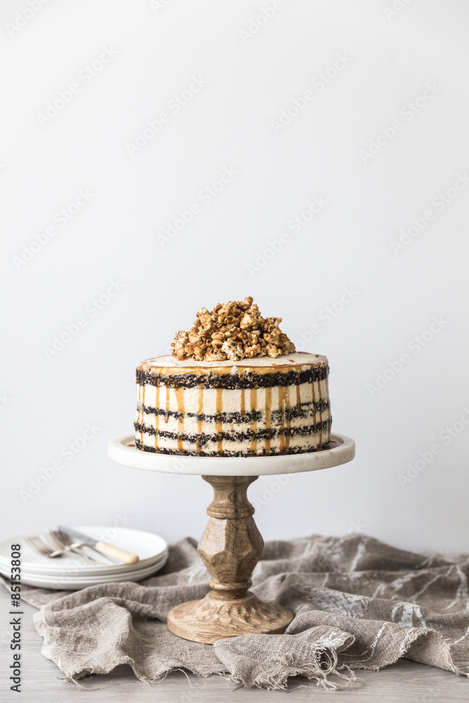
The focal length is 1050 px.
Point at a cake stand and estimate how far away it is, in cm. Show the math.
Pixel: (229, 535)
Edges: (221, 638), (235, 457)
Apparent size = sqrt((235 - 221)^2 + (638 - 457)^2) = 182 px
Real size ≈ 20.7 cm
Distance from the camera = focal length * real size / apparent size = 1050 * 20.7 / 182 = 119.4 cm
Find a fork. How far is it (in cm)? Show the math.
Pixel: (51, 551)
Edges: (26, 541), (95, 561)
Apparent size = sqrt((95 - 26)^2 + (561 - 541)^2) = 72 px
Real size ≈ 9.5 cm
Distance from the camera = focal length * real size / apparent size = 1050 * 9.5 / 72 = 138.5 cm
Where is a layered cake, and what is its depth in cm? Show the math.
Pixel: (233, 390)
Edges: (138, 393), (327, 387)
Apparent size = sqrt((327 - 138)^2 + (393 - 387)^2) = 189 px
Real size ≈ 20.3 cm
Distance from the camera = focal length * real size / apparent size = 1050 * 20.3 / 189 = 112.8 cm
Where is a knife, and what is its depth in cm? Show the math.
Pixel: (101, 546)
Edges: (58, 527), (137, 561)
Apparent size = sqrt((137 - 58)^2 + (561 - 527)^2) = 86 px
Real size ≈ 11.1 cm
Distance from the camera = focal length * real size / apparent size = 1050 * 11.1 / 86 = 135.5 cm
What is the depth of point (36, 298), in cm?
148.5
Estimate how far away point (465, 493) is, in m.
1.47
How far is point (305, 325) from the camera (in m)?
1.47
